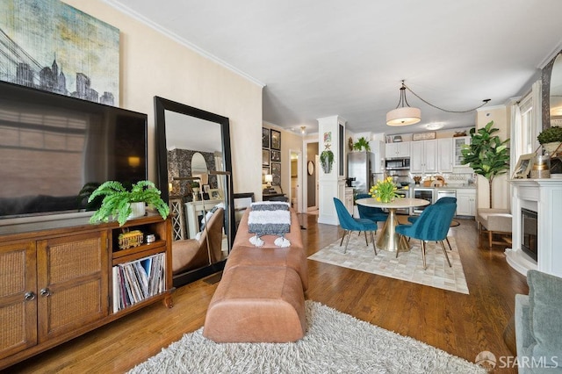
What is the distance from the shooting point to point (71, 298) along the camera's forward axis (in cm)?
139

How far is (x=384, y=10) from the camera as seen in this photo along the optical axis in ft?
6.91

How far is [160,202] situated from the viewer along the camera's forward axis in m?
1.85

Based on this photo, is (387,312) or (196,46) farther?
(196,46)

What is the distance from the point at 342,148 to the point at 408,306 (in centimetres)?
428

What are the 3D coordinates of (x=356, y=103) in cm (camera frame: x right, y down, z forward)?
(150, -166, 456)

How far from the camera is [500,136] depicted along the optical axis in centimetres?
471

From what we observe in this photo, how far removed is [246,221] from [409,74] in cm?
311

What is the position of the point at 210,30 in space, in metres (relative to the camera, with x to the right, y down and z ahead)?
(-0.73, -1.63, 2.39)

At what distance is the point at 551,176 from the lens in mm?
2424

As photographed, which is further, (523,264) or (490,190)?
(490,190)

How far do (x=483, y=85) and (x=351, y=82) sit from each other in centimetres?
216

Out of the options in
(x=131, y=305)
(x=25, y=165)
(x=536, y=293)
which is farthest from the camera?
(x=131, y=305)

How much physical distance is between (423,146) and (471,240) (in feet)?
12.3

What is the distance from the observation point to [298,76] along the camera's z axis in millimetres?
3449

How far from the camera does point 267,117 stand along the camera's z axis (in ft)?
18.1

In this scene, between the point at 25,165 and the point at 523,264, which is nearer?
the point at 25,165

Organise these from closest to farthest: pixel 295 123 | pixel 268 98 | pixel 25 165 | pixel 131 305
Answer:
pixel 25 165 < pixel 131 305 < pixel 268 98 < pixel 295 123

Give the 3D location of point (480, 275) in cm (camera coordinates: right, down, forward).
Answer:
(223, 98, 257)

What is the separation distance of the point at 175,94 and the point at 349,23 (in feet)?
6.38

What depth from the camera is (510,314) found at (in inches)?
70.7

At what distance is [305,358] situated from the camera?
1.35 metres

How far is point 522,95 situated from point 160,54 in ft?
18.8
